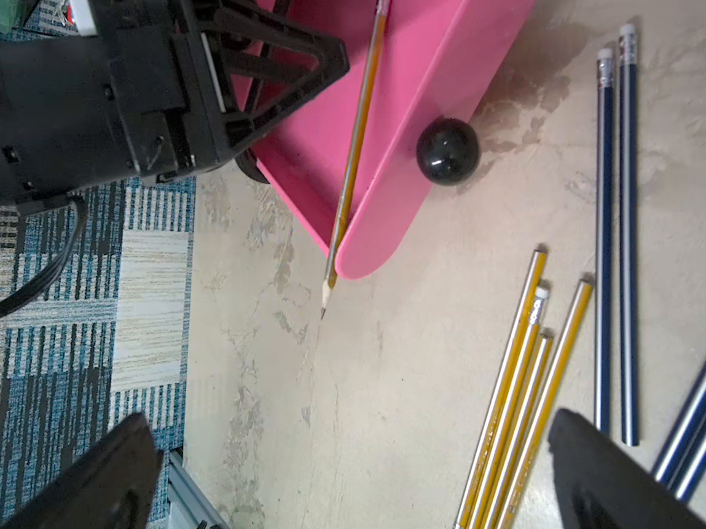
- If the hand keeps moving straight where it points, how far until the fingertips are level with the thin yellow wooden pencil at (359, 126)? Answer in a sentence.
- Ignoring sideways offset, the thin yellow wooden pencil at (359, 126) is ahead of the fingertips along the tool axis by 185 mm.
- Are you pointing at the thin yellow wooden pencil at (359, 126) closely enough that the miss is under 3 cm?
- Yes
